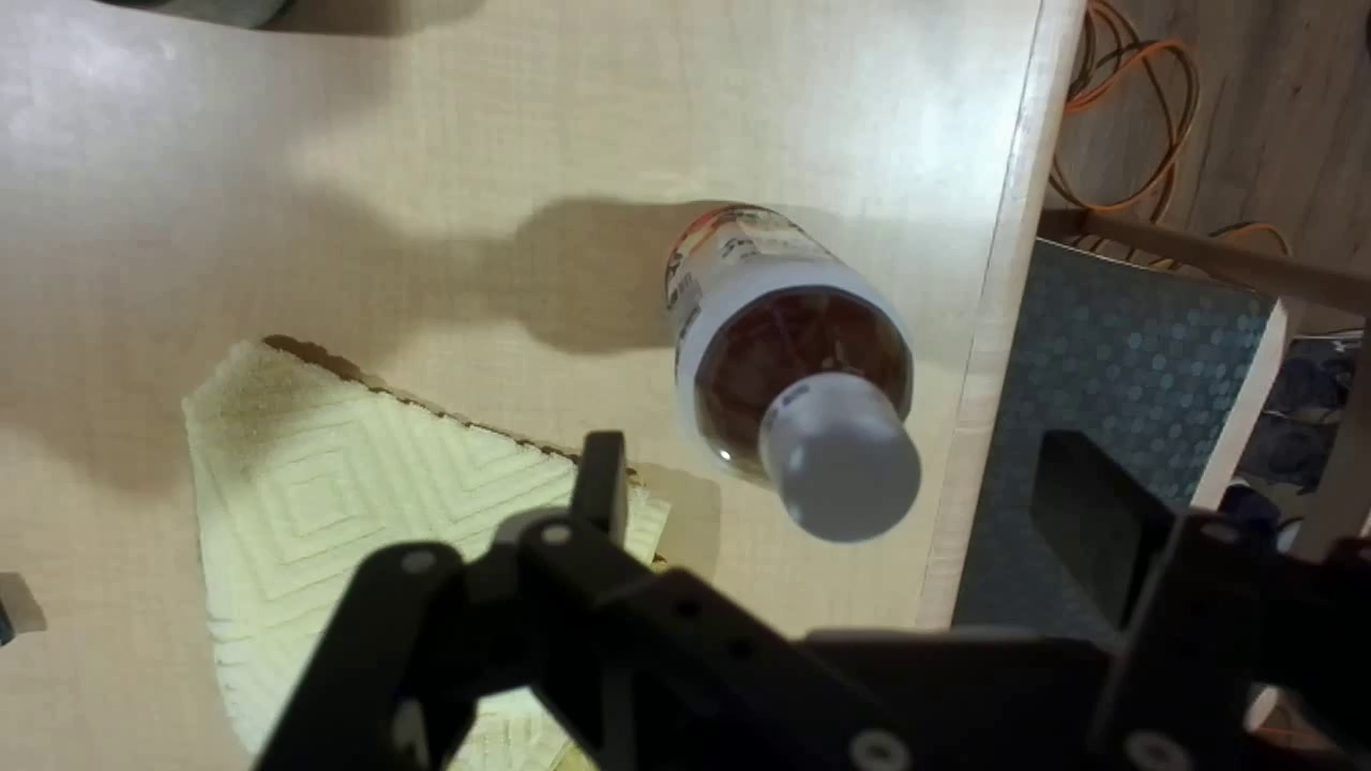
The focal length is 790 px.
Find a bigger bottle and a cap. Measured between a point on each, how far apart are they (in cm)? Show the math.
Bigger bottle: at (793, 335), depth ≈ 19.5 cm
Cap: at (835, 448), depth ≈ 16.3 cm
Gap across the image ≈ 2.6 cm
Depth gap = 19.5 - 16.3 = 3.2 cm
Straight-line distance = √(gap across the image² + depth gap²) = √(2.6² + 3.2²) = 4.1 cm
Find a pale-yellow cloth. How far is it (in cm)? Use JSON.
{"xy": [340, 474], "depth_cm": 33.9}
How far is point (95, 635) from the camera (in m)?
0.401
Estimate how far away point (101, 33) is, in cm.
31.0
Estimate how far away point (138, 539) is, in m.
0.385
